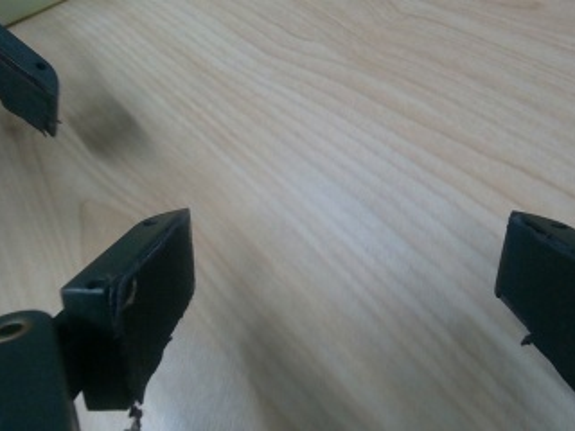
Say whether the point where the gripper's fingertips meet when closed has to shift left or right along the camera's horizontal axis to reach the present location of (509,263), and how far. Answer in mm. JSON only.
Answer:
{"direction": "right", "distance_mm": 36}

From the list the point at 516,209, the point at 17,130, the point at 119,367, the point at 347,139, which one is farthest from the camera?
the point at 17,130

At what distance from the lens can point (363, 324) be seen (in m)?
0.116

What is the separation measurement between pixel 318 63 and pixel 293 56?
1.5 centimetres

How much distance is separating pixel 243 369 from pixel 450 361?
5.9cm

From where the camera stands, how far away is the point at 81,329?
0.063 m

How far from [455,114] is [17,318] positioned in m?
0.157

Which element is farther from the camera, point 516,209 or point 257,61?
point 257,61

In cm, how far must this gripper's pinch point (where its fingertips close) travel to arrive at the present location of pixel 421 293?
3.3

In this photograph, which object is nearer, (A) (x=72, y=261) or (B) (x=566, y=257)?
(B) (x=566, y=257)

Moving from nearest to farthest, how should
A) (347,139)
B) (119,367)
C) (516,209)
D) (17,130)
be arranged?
1. (119,367)
2. (516,209)
3. (347,139)
4. (17,130)

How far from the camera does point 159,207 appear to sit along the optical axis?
0.498 ft

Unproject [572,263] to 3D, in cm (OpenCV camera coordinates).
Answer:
(5.2, 0.9, 6.8)

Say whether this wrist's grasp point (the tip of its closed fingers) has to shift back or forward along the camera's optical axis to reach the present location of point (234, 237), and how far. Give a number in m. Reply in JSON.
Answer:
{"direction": "forward", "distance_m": 0.028}

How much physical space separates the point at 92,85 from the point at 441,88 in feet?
0.553

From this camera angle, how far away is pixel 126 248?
0.244 ft

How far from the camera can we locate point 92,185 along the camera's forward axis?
0.533ft

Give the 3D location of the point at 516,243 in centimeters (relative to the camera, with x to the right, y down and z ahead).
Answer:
(5.1, 0.6, 8.4)

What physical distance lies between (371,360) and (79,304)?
0.079m

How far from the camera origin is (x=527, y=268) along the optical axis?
0.080m

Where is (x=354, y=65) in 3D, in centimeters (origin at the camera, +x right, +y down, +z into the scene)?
(3.2, -7.1, 18.2)

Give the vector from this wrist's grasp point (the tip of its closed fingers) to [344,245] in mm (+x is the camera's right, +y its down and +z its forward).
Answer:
(5, 4, 20)

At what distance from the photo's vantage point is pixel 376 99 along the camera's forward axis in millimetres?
168

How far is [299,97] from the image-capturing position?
0.575ft

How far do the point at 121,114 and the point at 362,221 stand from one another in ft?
0.410

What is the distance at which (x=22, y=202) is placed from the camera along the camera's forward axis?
163 mm

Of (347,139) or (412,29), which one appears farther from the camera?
(412,29)
